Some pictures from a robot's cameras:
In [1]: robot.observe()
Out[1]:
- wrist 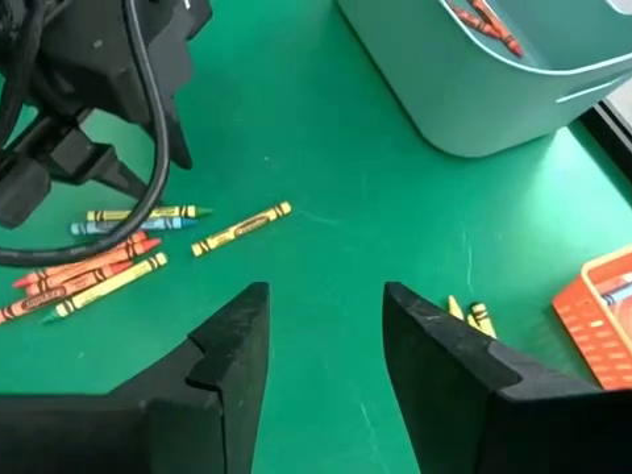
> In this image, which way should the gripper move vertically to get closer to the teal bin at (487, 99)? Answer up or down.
Up.
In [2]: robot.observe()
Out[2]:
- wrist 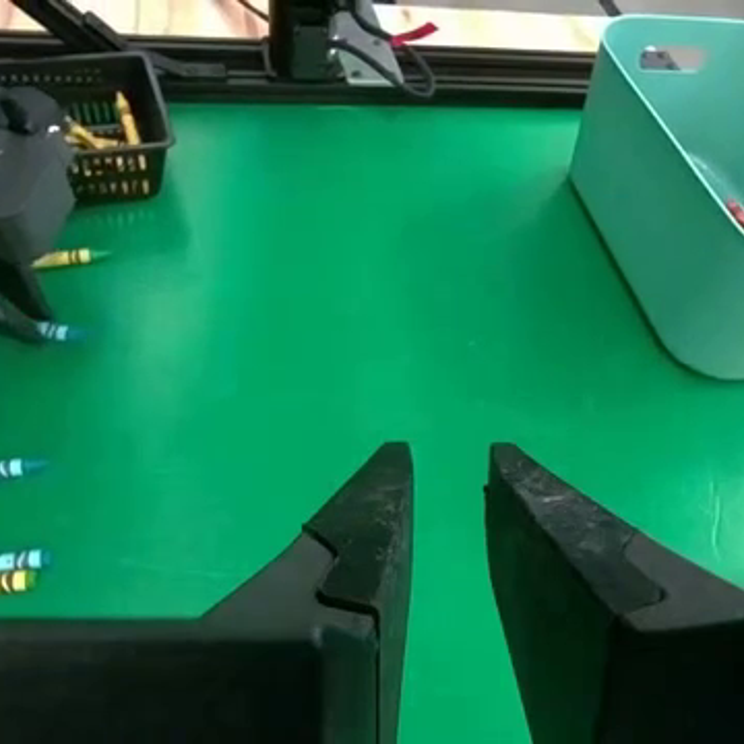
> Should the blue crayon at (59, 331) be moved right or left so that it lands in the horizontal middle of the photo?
Right.
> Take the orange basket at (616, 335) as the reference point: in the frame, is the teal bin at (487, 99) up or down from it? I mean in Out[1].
Up.
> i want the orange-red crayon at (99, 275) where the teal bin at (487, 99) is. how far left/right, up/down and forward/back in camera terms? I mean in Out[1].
Right: 25.9 centimetres, up: 11.6 centimetres, back: 1.5 centimetres.
